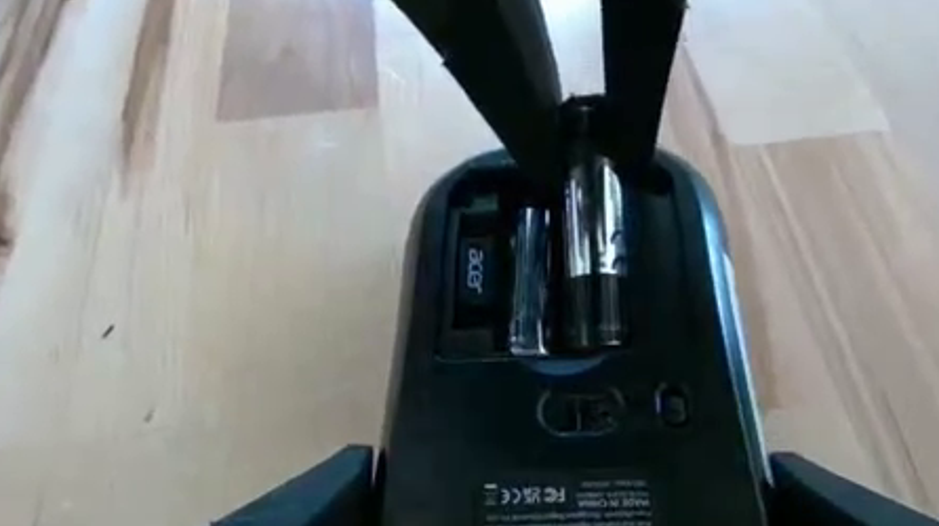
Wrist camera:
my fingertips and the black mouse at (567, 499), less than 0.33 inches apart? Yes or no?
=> No
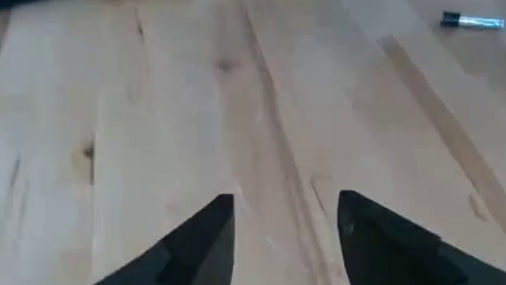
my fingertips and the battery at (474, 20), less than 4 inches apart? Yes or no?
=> No
